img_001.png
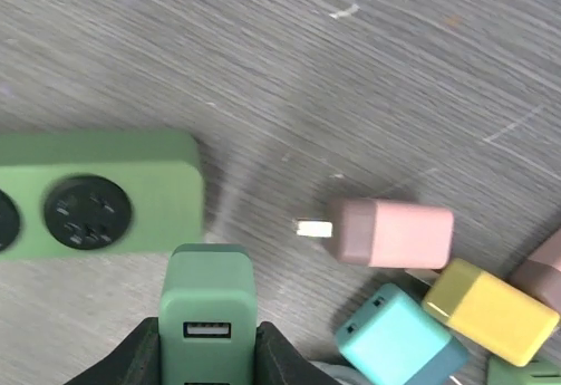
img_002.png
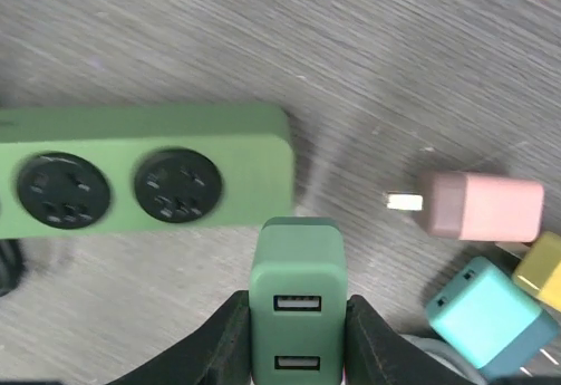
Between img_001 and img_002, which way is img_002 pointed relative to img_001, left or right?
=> left
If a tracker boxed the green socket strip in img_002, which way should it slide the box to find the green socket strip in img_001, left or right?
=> left
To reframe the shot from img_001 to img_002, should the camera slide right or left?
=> left
